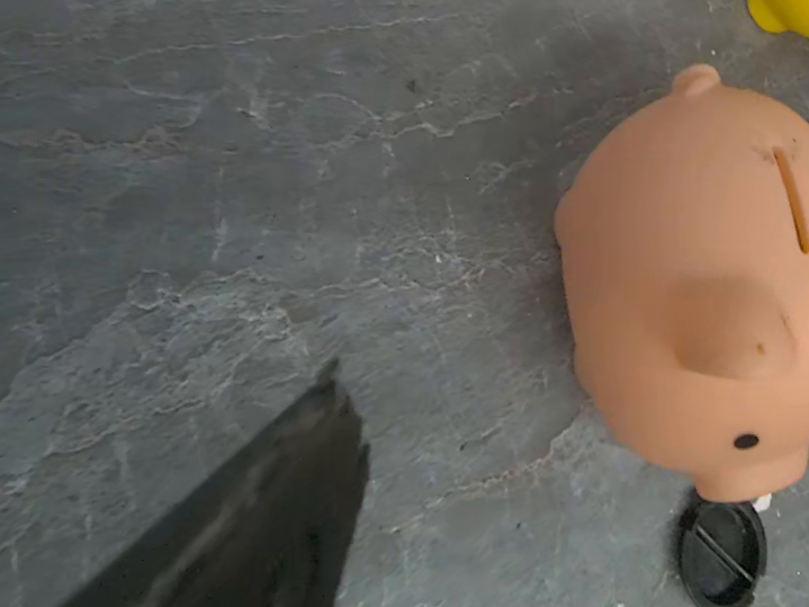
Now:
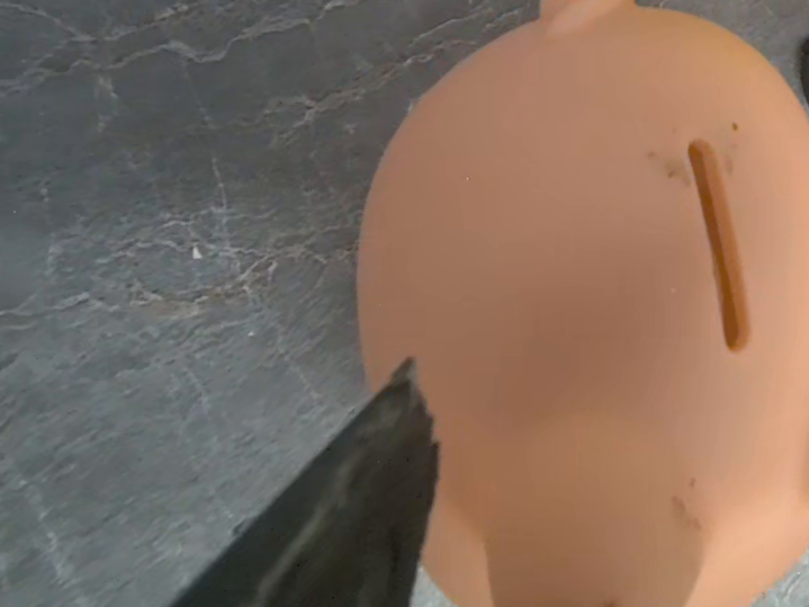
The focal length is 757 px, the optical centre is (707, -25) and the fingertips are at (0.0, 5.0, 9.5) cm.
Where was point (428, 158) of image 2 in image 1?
[622, 159]
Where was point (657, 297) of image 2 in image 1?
[762, 219]
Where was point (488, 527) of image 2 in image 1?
[683, 331]
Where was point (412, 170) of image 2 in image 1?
[598, 173]
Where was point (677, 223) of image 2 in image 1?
[769, 182]
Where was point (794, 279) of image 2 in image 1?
out of view
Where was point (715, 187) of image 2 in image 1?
[787, 168]
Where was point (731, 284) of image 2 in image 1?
[800, 218]
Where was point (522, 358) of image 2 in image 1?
[692, 249]
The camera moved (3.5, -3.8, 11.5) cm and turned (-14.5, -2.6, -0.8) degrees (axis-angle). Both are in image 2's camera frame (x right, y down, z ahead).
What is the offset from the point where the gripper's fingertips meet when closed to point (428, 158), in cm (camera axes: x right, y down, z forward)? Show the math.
Match in image 1: (622, 159)
Lens distortion: small
Corrected for the turn = (622, 159) rotated by (14.5, 2.6, 0.8) degrees = (658, -37)
Parallax in x = 658 - 428 = 230 px
Pixels from centre = 658 - 707 = -49 px
Depth = (focal length × move right - pixels from centre × move ahead) / parallax = (757 × 3.5 - (-49) × 11.5) / 230 = (2649.5 - (-563.5)) / 230 = 3213 / 230 = 14.0 cm
Right of the camera ≈ -5.2 cm
Down from the camera ≈ 3.2 cm
From the fingertips = (right, down, depth) - fingertips = (-5.2, 3.2, 14.0) - (0.0, 5.0, 9.5) = (-5.2, -1.8, 4.5) cm
Between the fingers? no
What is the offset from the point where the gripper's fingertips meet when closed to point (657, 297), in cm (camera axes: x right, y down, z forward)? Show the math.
Match in image 1: (762, 219)
Lens distortion: small
Corrected for the turn = (762, 219) rotated by (14.5, 2.6, 0.8) degrees = (791, 21)
Parallax in y = 21 - 297 = -276 px
Pixels from centre = 21 - (-25) = 46 px
Depth = (focal length × move down - pixels from centre × move ahead) / parallax = (757 × (-3.8) - 46 × 11.5) / (-276) = (-2876.6 - 529) / (-276) = -3405.6 / (-276) = 12.3 cm
Right of the camera ≈ -0.8 cm
Down from the camera ≈ 4.9 cm
From the fingertips = (right, down, depth) - fingertips = (-0.8, 4.9, 12.3) - (0.0, 5.0, 9.5) = (-0.8, -0.1, 2.8) cm
Between the fingers? no
